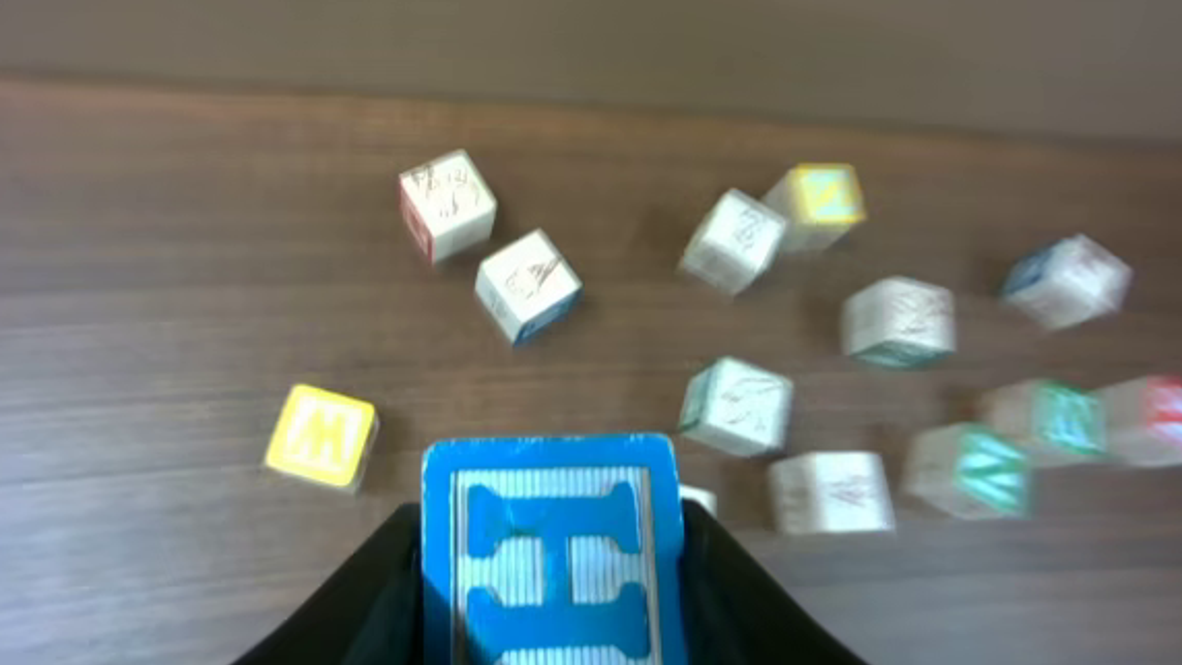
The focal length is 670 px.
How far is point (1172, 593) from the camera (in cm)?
30.1
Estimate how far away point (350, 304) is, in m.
0.287
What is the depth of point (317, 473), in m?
0.233
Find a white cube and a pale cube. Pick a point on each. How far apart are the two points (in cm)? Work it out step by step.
White cube: pixel (525, 288), depth ≈ 27.1 cm
Pale cube: pixel (738, 236), depth ≈ 29.5 cm
Difference in the image plane ≈ 9.5 cm
Depth difference = 29.5 − 27.1 = 2.4 cm
Total distance = √(difference in the image plane² + depth difference²) = √(9.5² + 2.4²) = 9.8 cm
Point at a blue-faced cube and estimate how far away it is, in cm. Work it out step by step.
Location: (1069, 283)
Edge pixels: (1044, 323), (1094, 245)
Apparent span = √((1094 − 1044)² + (323 − 245)²) = 93 px
True span ≈ 4.4 cm
Distance = focal length × true span ÷ apparent span = 670 × 4.4 ÷ 93 = 31.7 cm
